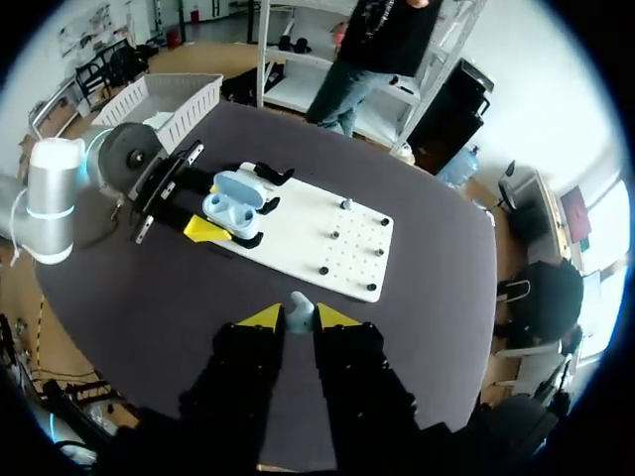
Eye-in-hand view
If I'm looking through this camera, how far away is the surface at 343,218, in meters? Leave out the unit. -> 0.347
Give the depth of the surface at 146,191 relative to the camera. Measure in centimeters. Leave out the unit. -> 17.2
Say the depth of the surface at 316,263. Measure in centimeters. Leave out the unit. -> 31.0
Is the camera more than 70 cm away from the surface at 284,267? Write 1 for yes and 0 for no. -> 0
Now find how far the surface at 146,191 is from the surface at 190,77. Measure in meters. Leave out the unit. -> 0.455
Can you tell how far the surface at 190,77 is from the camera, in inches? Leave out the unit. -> 15.3
